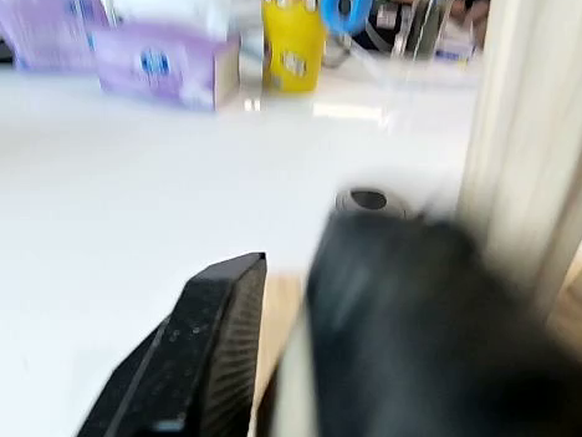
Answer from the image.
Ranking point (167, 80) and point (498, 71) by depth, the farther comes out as point (167, 80).
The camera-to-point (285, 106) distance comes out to 43 cm.
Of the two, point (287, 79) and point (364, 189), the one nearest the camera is point (364, 189).
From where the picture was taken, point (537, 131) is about 9 cm away.
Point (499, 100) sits 10 cm from the camera.
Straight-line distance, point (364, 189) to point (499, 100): 20 cm.
